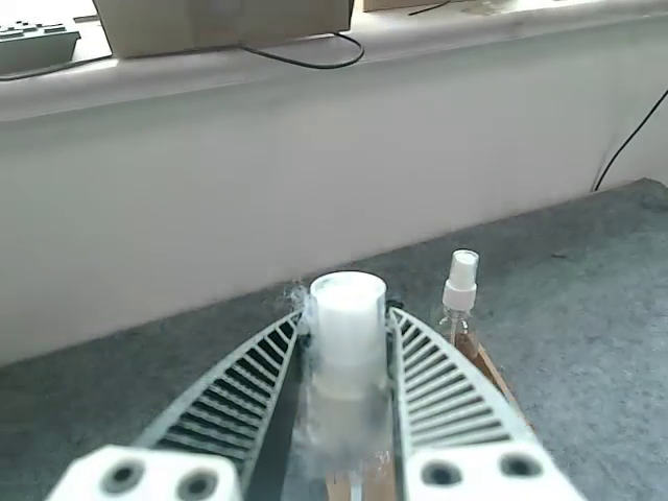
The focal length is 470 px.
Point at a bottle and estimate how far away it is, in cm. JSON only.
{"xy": [457, 329], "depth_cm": 36.7}
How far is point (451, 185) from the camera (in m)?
0.581
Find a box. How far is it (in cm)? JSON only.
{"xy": [140, 26], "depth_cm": 34.0}
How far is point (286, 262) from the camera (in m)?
0.541
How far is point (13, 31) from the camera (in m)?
0.322
